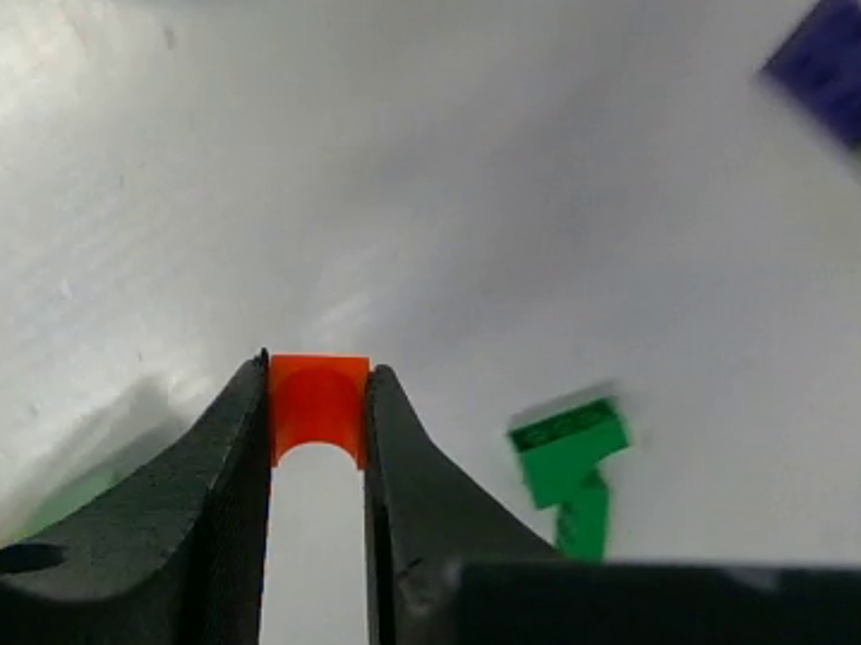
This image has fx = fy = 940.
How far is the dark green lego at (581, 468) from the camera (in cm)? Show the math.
Actual span ~ 4.0 cm
Endpoints: (559, 411), (608, 538)
Span in the image = sqrt((608 - 559)**2 + (538 - 411)**2) = 136 px
Distance = focal length * actual span / span in the image = 940 * 4.0 / 136 = 27.6 cm
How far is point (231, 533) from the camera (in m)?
0.087
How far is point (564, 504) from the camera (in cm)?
27.6
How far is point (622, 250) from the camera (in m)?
0.265
